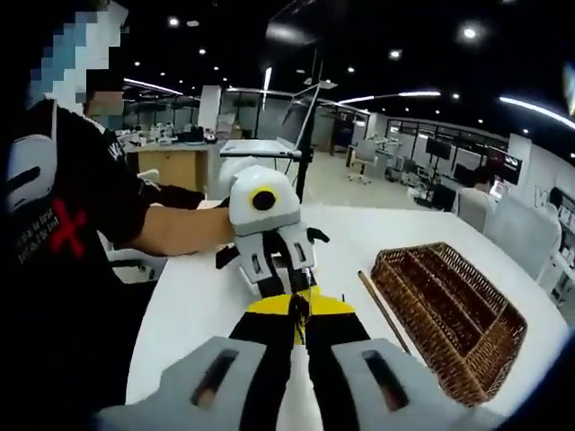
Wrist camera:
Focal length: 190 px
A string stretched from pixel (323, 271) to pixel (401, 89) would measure five hundred thirty centimetres.
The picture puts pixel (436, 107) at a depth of three hundred seventy-one centimetres.
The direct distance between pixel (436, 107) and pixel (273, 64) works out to four hundred fifty-eight centimetres.
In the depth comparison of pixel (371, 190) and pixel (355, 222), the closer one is pixel (355, 222).
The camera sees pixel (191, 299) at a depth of twenty-three centimetres.
